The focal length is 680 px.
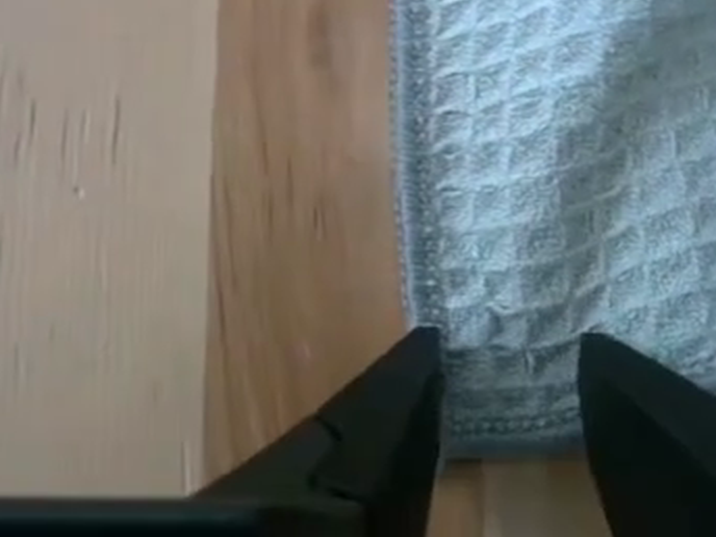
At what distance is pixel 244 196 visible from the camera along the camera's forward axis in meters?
0.114

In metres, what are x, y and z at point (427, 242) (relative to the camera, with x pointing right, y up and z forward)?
(0.012, 0.004, 0.114)

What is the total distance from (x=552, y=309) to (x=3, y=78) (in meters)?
0.099

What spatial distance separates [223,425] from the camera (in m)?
0.110

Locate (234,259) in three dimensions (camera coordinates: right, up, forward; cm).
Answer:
(-2.0, 0.2, 11.3)

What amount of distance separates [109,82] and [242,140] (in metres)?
0.024

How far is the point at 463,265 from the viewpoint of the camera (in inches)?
4.41

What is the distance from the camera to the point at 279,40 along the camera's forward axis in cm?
11.8

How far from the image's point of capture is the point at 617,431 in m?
0.084

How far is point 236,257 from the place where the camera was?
113 mm

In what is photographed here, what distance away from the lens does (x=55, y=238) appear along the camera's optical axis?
11.5 cm

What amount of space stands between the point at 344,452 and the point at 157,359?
2.09 inches

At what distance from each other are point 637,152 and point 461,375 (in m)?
0.049

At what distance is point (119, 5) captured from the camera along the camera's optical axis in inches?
4.73

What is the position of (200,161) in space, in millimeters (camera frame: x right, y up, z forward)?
(-25, 18, 115)

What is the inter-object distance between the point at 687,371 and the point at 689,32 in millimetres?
59

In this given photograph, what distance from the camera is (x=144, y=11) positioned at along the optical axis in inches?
4.71
